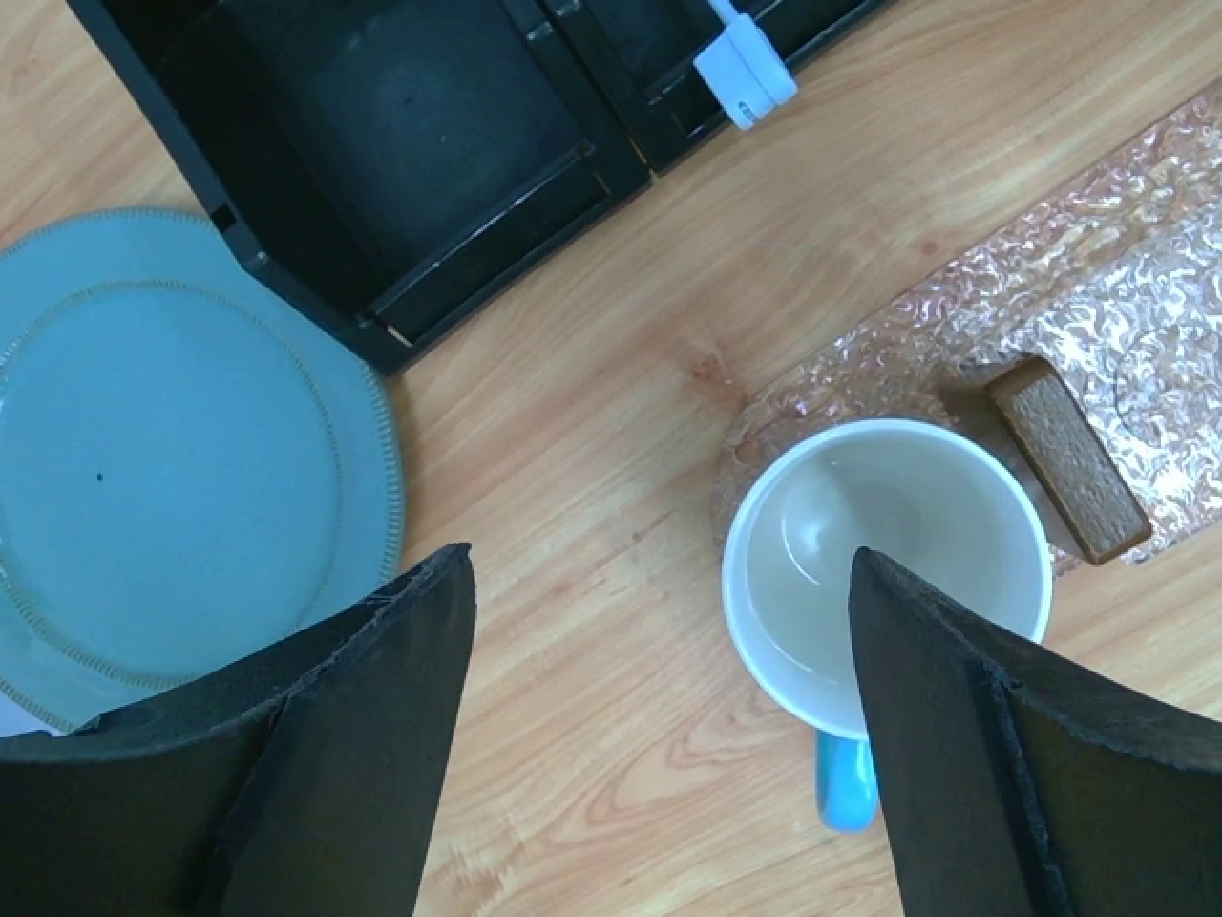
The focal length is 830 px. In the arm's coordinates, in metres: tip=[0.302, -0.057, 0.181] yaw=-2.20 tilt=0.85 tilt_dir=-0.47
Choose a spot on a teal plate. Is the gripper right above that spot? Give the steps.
Teal plate: pixel (155, 495)
Going straight down, the gripper lands at: (736, 490)
Offset right in the picture ≈ -0.243 m
Offset up in the picture ≈ -0.008 m
Picture right, in the arm's axes = (cos(yaw), sin(yaw)) = (cos(-2.20), sin(-2.20)) = (-0.589, -0.808)
Picture up, in the arm's axes = (-sin(yaw), cos(yaw)) = (0.808, -0.589)
Move = offset right * picture right + offset up * picture up = -0.243 * (-0.589, -0.808) + (-0.008) * (0.808, -0.589) = (0.137, 0.201) m
Target = tip + move = (0.302, -0.057) + (0.137, 0.201) = (0.439, 0.144) m
Distance to move = sqrt(0.137^2 + 0.201^2) = 0.243 m
Lined up (within 0.02 m)? 0.243 >= 0.02, so no
